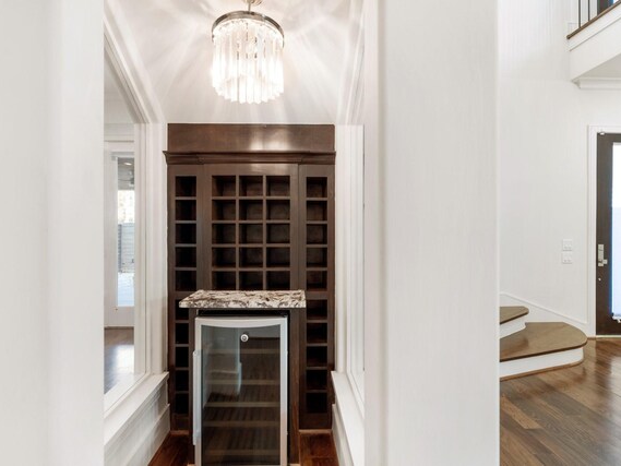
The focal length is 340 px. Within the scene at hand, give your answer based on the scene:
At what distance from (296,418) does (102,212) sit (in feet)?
5.83

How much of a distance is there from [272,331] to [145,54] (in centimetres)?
177

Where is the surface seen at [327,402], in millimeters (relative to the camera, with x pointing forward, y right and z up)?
(2407, 121, -1201)

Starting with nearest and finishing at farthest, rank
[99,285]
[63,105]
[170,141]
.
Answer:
[63,105]
[99,285]
[170,141]

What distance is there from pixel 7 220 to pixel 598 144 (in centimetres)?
489

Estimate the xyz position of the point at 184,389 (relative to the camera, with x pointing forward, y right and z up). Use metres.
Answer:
(2.39, -0.90, -1.11)

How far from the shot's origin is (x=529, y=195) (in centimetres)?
376

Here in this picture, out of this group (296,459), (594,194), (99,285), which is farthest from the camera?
(594,194)

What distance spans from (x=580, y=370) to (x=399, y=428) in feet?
9.60

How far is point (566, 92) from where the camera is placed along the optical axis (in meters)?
3.73

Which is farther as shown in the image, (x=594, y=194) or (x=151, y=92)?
(x=594, y=194)

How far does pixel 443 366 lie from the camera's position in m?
0.67

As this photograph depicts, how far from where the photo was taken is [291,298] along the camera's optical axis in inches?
80.8

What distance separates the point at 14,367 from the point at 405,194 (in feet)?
2.25

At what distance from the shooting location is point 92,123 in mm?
642

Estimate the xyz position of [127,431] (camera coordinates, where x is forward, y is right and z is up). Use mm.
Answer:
(1791, -987, -1068)

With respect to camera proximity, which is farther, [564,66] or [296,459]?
[564,66]

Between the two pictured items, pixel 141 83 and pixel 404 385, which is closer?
pixel 404 385

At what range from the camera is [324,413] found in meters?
2.41

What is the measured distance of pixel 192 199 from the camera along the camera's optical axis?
2426 millimetres

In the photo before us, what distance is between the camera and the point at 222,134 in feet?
7.91

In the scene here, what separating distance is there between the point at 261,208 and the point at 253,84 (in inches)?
48.9

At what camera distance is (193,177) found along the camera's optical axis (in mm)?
2513
